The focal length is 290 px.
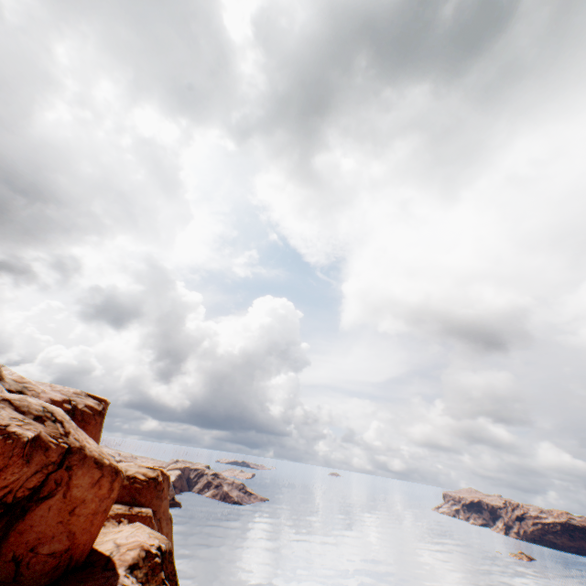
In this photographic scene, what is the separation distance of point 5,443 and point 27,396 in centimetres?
736

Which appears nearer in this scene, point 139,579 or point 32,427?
point 32,427

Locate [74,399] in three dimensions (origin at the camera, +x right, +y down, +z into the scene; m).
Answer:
(-25.46, 12.44, 34.16)

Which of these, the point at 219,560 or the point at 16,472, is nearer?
the point at 16,472

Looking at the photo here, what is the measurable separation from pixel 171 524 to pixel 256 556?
38255 mm

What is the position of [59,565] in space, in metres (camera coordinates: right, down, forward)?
(-18.91, 22.11, 23.78)

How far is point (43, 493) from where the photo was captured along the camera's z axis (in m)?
23.4

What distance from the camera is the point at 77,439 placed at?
2700 cm

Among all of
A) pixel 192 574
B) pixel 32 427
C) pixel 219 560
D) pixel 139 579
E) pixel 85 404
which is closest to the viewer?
pixel 32 427

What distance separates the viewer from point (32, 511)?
2261cm

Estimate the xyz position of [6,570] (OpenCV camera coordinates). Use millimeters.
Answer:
(-20462, 19873, 20953)

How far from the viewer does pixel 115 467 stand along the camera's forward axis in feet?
97.0

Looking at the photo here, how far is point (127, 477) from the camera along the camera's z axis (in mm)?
43719

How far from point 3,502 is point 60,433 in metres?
5.94

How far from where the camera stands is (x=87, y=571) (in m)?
24.9

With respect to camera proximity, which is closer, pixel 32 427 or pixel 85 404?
pixel 32 427

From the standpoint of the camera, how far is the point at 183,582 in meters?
56.1

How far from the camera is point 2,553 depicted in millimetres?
20891

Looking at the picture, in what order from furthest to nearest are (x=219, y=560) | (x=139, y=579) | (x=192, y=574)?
(x=219, y=560) → (x=192, y=574) → (x=139, y=579)

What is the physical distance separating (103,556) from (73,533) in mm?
4342

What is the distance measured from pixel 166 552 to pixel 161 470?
75.4 feet

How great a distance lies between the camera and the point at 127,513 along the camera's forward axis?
129 feet

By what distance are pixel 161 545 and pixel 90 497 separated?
9341mm
